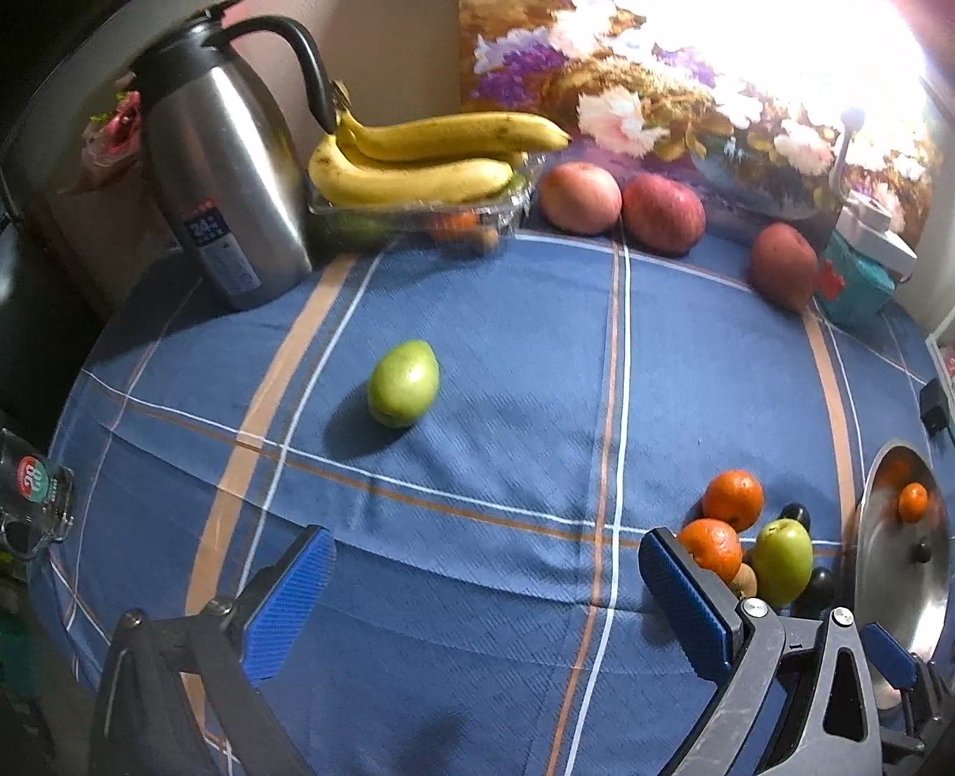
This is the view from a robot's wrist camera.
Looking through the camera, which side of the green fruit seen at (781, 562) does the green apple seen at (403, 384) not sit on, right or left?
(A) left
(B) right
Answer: (B) right
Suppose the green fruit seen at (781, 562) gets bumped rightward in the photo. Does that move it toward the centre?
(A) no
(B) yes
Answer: (A) no
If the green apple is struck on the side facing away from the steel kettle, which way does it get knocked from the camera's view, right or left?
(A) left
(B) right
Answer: (A) left
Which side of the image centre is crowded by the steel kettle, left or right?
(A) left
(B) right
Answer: (A) left
